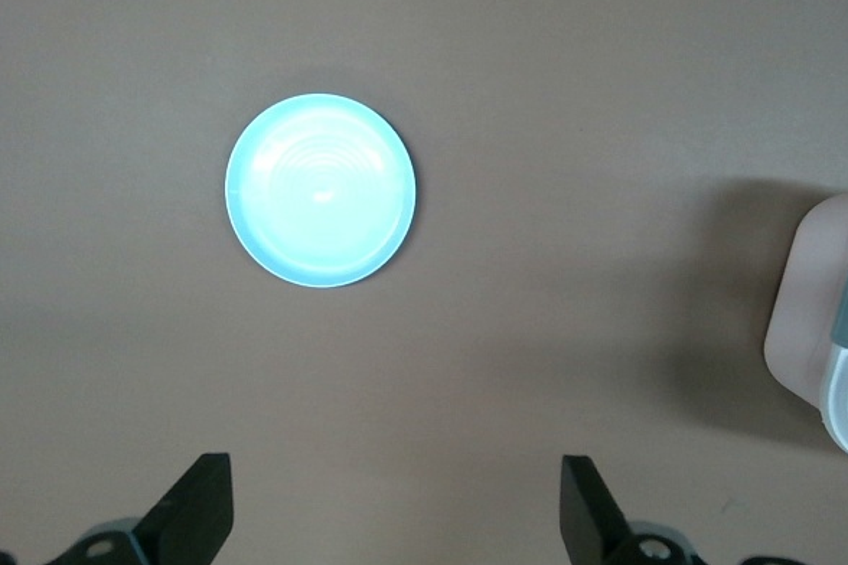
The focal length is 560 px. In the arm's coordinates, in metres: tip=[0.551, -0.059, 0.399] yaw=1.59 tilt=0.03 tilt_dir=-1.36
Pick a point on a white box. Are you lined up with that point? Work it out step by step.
White box: at (845, 343)
Where the gripper would land: (433, 299)
Gap right in the image ≈ 0.306 m
Gap up in the image ≈ -0.016 m
Image right, in the arm's axes = (cos(yaw), sin(yaw)) = (cos(1.59), sin(1.59)) = (-0.019, 1.000)
Image up, in the arm's axes = (-sin(yaw), cos(yaw)) = (-1.000, -0.019)
Move = gap right · image right + gap up · image up = 0.306 · (-0.019, 1.000) + (-0.016) · (-1.000, -0.019) = (0.010, 0.306) m
Target = tip + move = (0.551, -0.059) + (0.010, 0.306) = (0.561, 0.247) m
Length of the move = √(0.010² + 0.306²) = 0.306 m
Lined up (within 0.02 m)? 0.306 ≥ 0.02, so no
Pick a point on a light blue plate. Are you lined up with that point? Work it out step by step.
Light blue plate: at (319, 192)
Where the gripper would land: (433, 299)
Gap right in the image ≈ -0.110 m
Gap up in the image ≈ 0.110 m
Image right, in the arm's axes = (cos(yaw), sin(yaw)) = (cos(1.59), sin(1.59)) = (-0.019, 1.000)
Image up, in the arm's axes = (-sin(yaw), cos(yaw)) = (-1.000, -0.019)
Move = gap right · image right + gap up · image up = -0.110 · (-0.019, 1.000) + 0.110 · (-1.000, -0.019) = (-0.108, -0.112) m
Target = tip + move = (0.551, -0.059) + (-0.108, -0.112) = (0.443, -0.171) m
Length of the move = √((-0.108)² + (-0.112)²) = 0.156 m
Lined up (within 0.02 m)? 0.156 ≥ 0.02, so no
